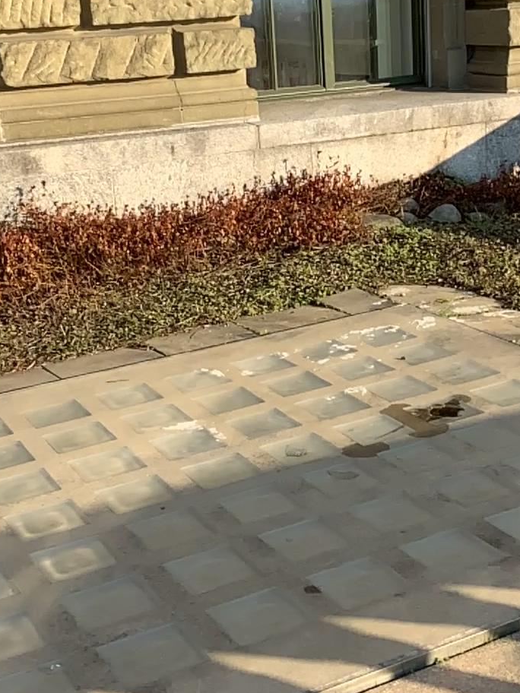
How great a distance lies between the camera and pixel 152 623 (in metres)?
2.59

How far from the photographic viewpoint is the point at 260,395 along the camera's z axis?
383 cm

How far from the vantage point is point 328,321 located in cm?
452

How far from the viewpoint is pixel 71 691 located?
2.38 meters

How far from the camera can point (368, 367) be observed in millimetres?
3996

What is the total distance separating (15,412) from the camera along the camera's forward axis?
3888 mm

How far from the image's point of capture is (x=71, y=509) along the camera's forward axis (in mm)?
3158

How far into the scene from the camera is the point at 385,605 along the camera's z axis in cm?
260
